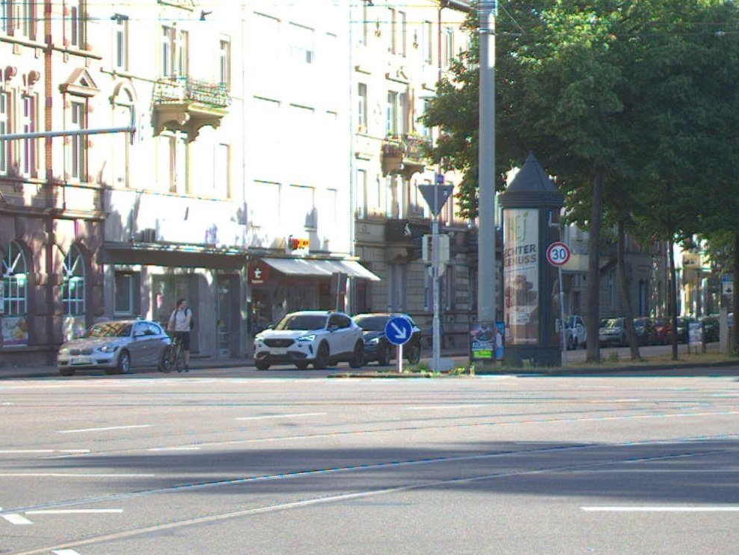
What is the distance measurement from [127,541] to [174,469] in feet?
18.6

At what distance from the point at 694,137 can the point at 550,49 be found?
456 cm

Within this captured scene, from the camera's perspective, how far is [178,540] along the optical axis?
48.4 ft

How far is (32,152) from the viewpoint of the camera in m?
72.2

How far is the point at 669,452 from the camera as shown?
22.4 m

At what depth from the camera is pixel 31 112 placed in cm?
7217

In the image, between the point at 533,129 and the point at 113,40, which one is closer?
the point at 533,129

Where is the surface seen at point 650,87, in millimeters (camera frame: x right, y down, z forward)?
(7595, -5088, 69214)

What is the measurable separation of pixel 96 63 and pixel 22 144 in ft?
15.7

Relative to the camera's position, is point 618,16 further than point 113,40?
No

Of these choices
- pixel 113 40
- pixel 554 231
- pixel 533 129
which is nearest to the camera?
pixel 554 231

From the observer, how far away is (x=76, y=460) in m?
21.4

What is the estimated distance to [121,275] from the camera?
76.8 meters

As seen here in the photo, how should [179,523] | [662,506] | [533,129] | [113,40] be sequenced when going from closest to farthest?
[179,523], [662,506], [533,129], [113,40]

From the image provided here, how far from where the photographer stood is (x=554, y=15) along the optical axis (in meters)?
68.9

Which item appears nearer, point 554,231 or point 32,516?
point 32,516

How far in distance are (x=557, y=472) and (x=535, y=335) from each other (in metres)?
45.4

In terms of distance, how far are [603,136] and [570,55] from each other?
2287mm

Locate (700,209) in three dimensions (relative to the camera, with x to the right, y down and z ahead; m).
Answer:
(10.26, -2.10, 79.44)

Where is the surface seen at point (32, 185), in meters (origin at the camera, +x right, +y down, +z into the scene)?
(-9.31, -2.52, 71.78)

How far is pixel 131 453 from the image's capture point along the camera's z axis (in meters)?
22.8

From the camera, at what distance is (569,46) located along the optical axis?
67.4 m

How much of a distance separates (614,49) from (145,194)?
1815 centimetres
